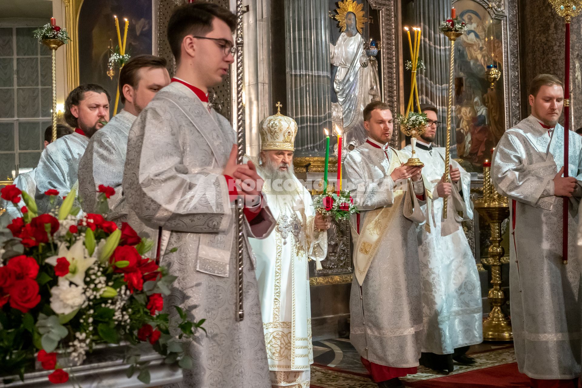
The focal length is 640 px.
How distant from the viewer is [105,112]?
4117 mm

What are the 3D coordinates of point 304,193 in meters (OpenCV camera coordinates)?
(0.10, -0.01, 4.73)

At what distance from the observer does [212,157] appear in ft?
7.43

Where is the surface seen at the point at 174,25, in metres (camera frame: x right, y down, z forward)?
(-0.42, -0.61, 2.30)

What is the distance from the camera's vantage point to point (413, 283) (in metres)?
4.87

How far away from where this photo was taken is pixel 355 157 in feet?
16.6

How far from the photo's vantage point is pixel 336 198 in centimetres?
409

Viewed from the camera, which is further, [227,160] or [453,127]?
[453,127]

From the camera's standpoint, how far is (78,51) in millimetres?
7867

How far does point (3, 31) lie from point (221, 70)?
31.5 feet

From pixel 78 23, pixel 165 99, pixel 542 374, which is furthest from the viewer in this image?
pixel 78 23

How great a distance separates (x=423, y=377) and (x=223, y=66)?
3.56 m

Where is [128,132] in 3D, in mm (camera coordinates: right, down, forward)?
(-780, -294, 3057)

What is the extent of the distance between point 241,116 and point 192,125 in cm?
18

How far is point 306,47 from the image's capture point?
290 inches

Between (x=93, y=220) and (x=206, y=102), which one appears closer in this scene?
(x=93, y=220)

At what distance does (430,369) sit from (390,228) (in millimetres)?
1361

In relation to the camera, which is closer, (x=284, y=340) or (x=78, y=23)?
(x=284, y=340)

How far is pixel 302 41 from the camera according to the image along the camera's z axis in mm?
7324

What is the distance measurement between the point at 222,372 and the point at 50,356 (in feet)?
2.28

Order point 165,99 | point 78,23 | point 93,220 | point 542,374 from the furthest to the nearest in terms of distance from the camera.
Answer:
point 78,23
point 542,374
point 165,99
point 93,220

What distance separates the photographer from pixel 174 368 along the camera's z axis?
1867mm

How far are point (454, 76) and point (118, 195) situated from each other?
24.7 ft
